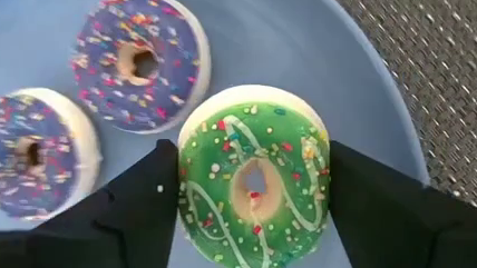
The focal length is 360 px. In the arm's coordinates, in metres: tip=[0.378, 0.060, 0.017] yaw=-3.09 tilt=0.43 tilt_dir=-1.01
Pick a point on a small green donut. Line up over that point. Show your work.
Small green donut: at (253, 129)
Spot straight below the gripper: (250, 154)
Offset right in the picture ≈ 0.002 m
Offset up in the picture ≈ 0.009 m
Picture right, in the arm's axes = (cos(yaw), sin(yaw)) = (cos(-3.09), sin(-3.09)) = (-0.999, -0.052)
Picture up, in the arm's axes = (-sin(yaw), cos(yaw)) = (0.052, -0.999)
Move = offset right × picture right + offset up × picture up = 0.002 × (-0.999, -0.052) + 0.009 × (0.052, -0.999) = (-0.002, -0.009) m
Goal = tip + move = (0.378, 0.060) + (-0.002, -0.009) = (0.376, 0.051) m
Distance to move = √((-0.002)² + (-0.009)²) = 0.009 m
Lined up before the move (within 0.02 m)? 0.009 < 0.02, so yes
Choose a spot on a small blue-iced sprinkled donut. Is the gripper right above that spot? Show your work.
Small blue-iced sprinkled donut: at (142, 25)
Spot straight below the gripper: (250, 154)
Offset right in the picture ≈ -0.037 m
Offset up in the picture ≈ 0.042 m
Picture right, in the arm's axes = (cos(yaw), sin(yaw)) = (cos(-3.09), sin(-3.09)) = (-0.999, -0.052)
Picture up, in the arm's axes = (-sin(yaw), cos(yaw)) = (0.052, -0.999)
Move = offset right × picture right + offset up × picture up = -0.037 × (-0.999, -0.052) + 0.042 × (0.052, -0.999) = (0.039, -0.040) m
Goal = tip + move = (0.378, 0.060) + (0.039, -0.040) = (0.417, 0.020) m
Distance to move = √(0.039² + (-0.040)²) = 0.056 m
Lined up (within 0.02 m)? 0.056 ≥ 0.02, so no
